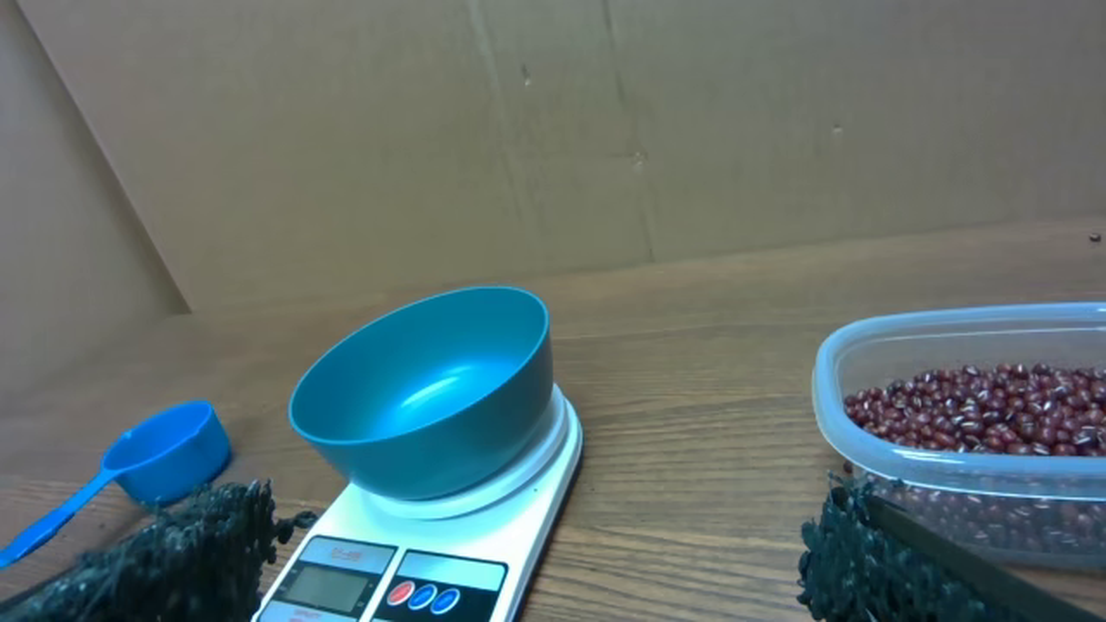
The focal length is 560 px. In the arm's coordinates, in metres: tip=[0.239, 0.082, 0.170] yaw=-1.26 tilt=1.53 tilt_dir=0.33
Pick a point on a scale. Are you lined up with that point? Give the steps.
Scale: at (398, 560)
Where the gripper would land if lowered vertically: below the picture
Error right in the picture ≈ -0.132 m
Error up in the picture ≈ 0.148 m
Picture right, in the arm's axes = (cos(yaw), sin(yaw)) = (cos(-1.26), sin(-1.26)) = (0.306, -0.952)
Picture up, in the arm's axes = (-sin(yaw), cos(yaw)) = (0.952, 0.306)
Move = error right × picture right + error up × picture up = -0.132 × (0.306, -0.952) + 0.148 × (0.952, 0.306) = (0.101, 0.171) m
Target = tip + move = (0.239, 0.082) + (0.101, 0.171) = (0.340, 0.253) m
Distance to move = √(0.101² + 0.171²) = 0.199 m
Lined up (within 0.02 m)? 0.199 ≥ 0.02, so no
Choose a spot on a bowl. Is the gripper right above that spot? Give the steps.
Bowl: at (420, 399)
Where the gripper would land if lowered vertically: below the picture
Error right in the picture ≈ -0.139 m
Error up in the picture ≈ 0.273 m
Picture right, in the arm's axes = (cos(yaw), sin(yaw)) = (cos(-1.26), sin(-1.26)) = (0.306, -0.952)
Picture up, in the arm's axes = (-sin(yaw), cos(yaw)) = (0.952, 0.306)
Move = error right × picture right + error up × picture up = -0.139 × (0.306, -0.952) + 0.273 × (0.952, 0.306) = (0.217, 0.216) m
Target = tip + move = (0.239, 0.082) + (0.217, 0.216) = (0.456, 0.298) m
Distance to move = √(0.217² + 0.216²) = 0.306 m
Lined up (within 0.02 m)? 0.306 ≥ 0.02, so no
